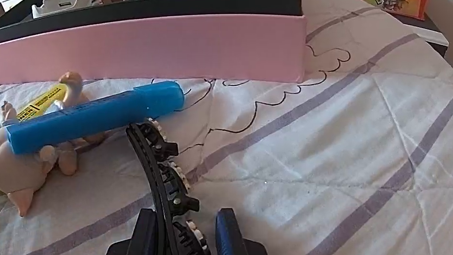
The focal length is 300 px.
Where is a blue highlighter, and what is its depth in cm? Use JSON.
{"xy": [137, 104], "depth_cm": 15.7}
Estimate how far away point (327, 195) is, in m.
0.118
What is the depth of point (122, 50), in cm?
19.6
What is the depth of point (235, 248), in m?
0.086
